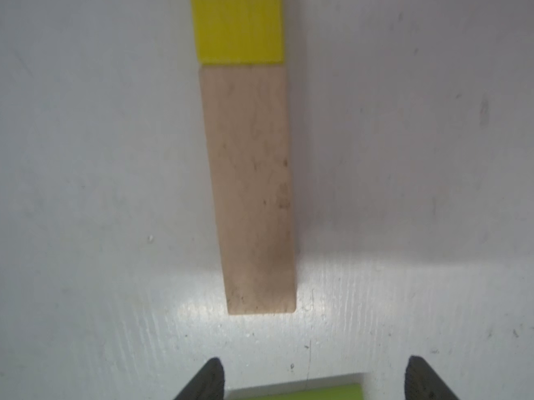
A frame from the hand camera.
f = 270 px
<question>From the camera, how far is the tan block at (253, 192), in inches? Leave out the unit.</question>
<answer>4.0</answer>
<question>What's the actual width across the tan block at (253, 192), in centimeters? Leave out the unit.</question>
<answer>2.9</answer>
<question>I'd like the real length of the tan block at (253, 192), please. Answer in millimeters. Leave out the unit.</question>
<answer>88</answer>
